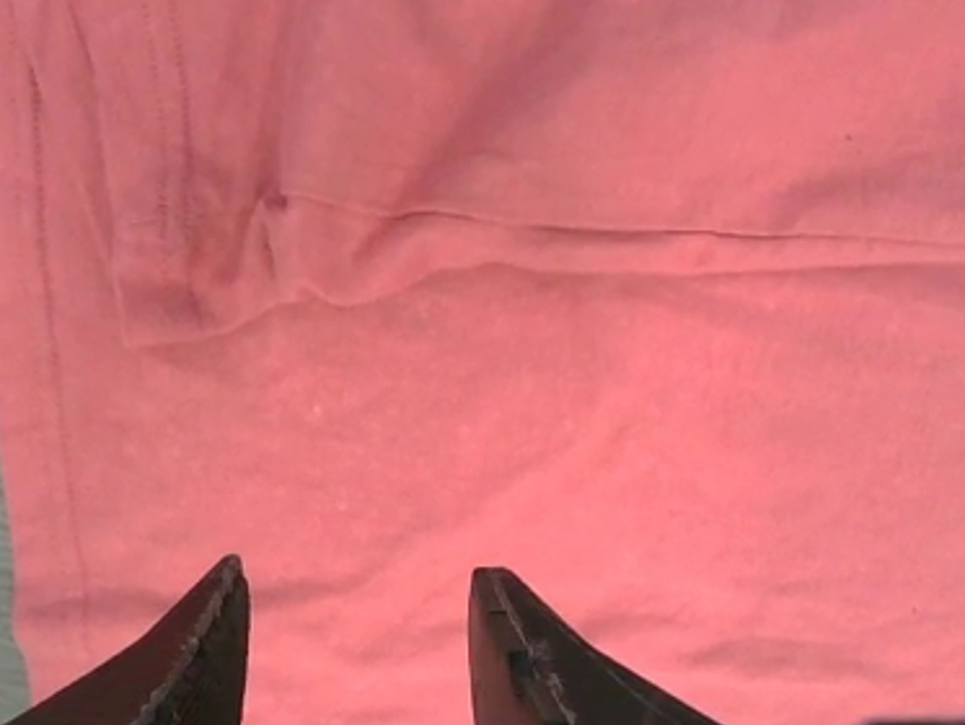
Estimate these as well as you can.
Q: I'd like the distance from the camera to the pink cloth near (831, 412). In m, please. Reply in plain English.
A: About 0.267 m from the camera.
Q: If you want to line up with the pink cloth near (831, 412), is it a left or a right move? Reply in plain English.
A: Right, that's it.
